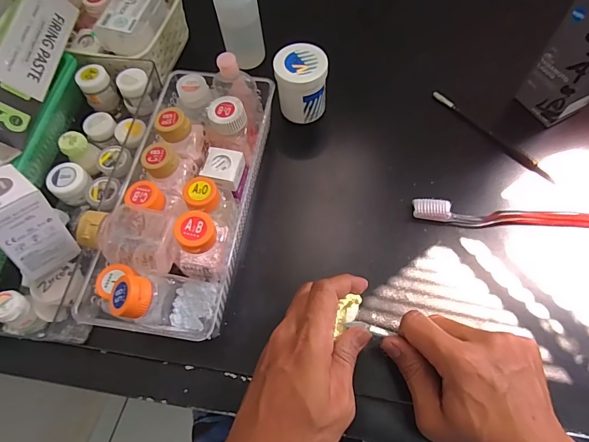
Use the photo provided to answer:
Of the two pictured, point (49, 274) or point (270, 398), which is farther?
point (49, 274)

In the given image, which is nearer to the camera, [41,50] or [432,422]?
[432,422]

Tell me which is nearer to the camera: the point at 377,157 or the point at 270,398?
the point at 270,398

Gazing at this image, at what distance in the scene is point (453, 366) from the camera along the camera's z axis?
10.30 inches

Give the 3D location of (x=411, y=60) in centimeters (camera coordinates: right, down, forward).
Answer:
(18.2, -24.8, 60.6)

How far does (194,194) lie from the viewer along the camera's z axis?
1.087 feet

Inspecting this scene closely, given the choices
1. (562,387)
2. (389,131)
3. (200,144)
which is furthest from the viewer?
(389,131)

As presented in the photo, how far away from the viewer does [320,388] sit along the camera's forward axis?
0.264 meters

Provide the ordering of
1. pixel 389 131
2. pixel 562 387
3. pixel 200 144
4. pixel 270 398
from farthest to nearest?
pixel 389 131 > pixel 200 144 > pixel 562 387 > pixel 270 398

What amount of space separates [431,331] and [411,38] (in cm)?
48.4

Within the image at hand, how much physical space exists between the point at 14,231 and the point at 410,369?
321 millimetres

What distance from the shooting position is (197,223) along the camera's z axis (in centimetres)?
29.2

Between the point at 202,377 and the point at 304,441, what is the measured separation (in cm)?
11.9

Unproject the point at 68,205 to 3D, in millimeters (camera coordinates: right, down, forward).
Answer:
(-232, -15, 410)

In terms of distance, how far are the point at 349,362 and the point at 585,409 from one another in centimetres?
19.9

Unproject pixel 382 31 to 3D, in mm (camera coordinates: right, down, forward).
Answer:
(139, -297, 616)

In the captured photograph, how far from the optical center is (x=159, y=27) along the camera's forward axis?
0.453 metres

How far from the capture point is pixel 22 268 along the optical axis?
322mm

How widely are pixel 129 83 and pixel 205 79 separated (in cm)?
8.9

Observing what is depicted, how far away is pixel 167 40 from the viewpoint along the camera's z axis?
0.474m

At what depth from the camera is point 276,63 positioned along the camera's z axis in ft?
1.329

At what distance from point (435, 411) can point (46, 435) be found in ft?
2.866

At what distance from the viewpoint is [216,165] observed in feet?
1.232
